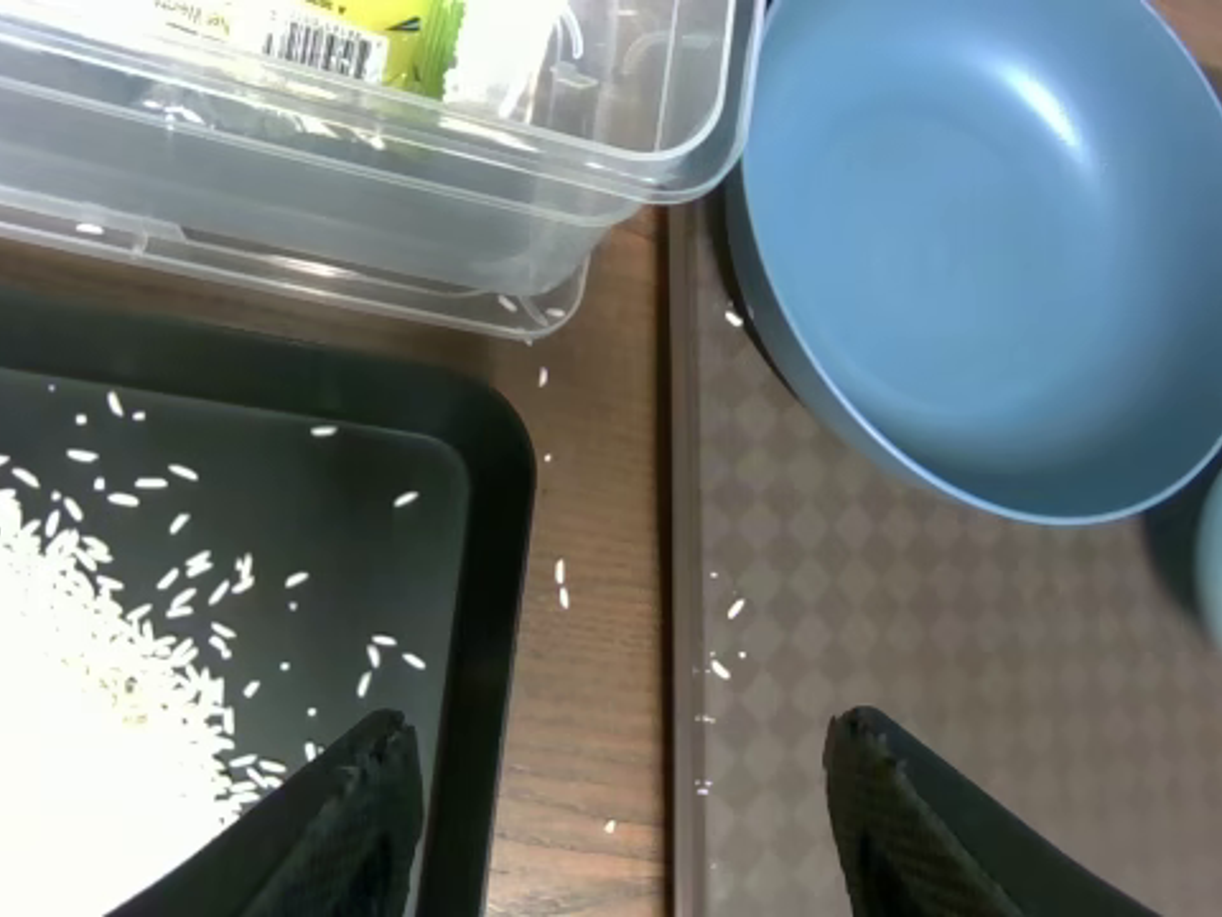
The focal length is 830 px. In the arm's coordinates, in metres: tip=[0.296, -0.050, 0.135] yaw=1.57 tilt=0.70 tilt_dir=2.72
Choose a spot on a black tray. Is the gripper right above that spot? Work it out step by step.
Black tray: pixel (416, 569)
Spot straight below the gripper: (441, 666)
Offset right in the image ≈ -0.008 m
Offset up in the image ≈ 0.027 m
Image right, in the arm's axes = (cos(yaw), sin(yaw)) = (cos(1.57), sin(1.57)) = (0.001, 1.000)
Image up, in the arm's axes = (-sin(yaw), cos(yaw)) = (-1.000, 0.001)
Move = offset right × image right + offset up × image up = -0.008 × (0.001, 1.000) + 0.027 × (-1.000, 0.001) = (-0.027, -0.008) m
New position = tip + move = (0.296, -0.050) + (-0.027, -0.008) = (0.269, -0.058) m
Length of the move = √((-0.027)² + (-0.008)²) = 0.028 m
Lined up (within 0.02 m)? 0.028 ≥ 0.02, so no
